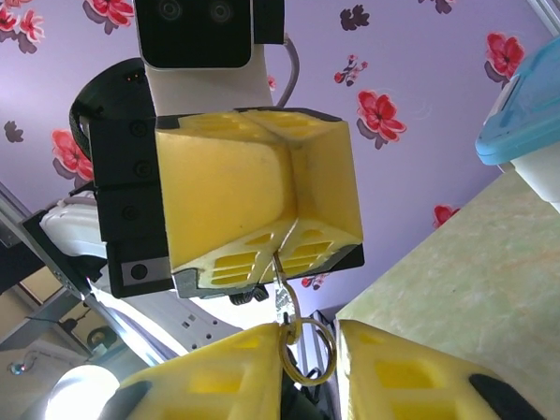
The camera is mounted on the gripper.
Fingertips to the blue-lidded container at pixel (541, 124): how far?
10.3 in

